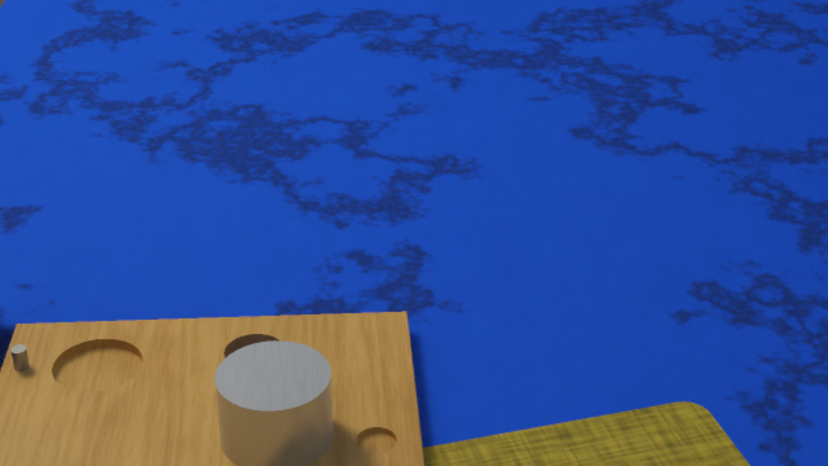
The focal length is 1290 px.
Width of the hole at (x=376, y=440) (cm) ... 1.8 centimetres
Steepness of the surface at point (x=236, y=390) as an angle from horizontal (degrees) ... 0°
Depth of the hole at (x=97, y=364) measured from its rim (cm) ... 0.5 centimetres
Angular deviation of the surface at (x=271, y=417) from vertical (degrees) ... 2°
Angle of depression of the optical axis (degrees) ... 31°
